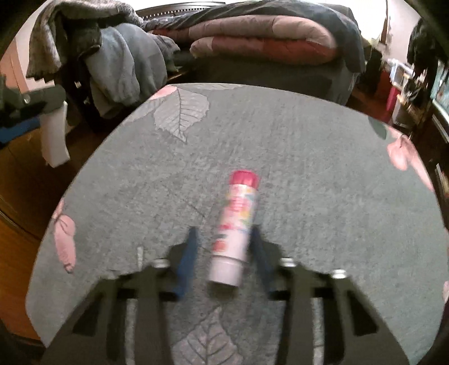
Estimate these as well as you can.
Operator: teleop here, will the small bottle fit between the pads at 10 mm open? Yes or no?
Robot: No
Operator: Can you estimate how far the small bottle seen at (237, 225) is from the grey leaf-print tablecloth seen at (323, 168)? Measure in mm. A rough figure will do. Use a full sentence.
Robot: The Euclidean distance from the grey leaf-print tablecloth to the small bottle measures 115 mm.
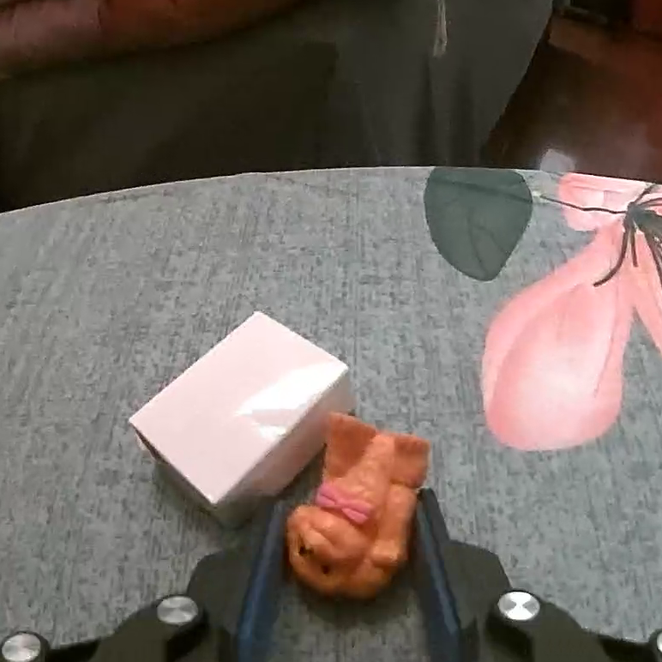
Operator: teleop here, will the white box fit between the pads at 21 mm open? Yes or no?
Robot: No
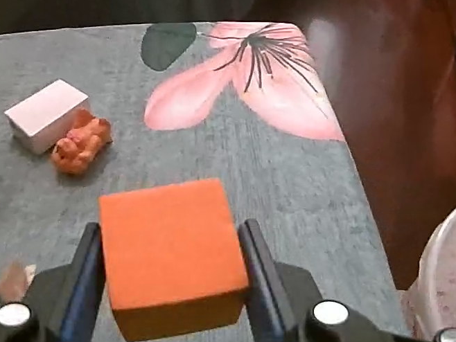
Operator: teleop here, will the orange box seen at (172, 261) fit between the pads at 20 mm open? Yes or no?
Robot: No
